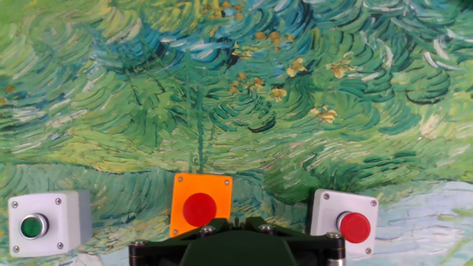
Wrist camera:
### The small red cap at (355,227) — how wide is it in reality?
approx. 3.5 cm

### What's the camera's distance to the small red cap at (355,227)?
approx. 38.4 cm

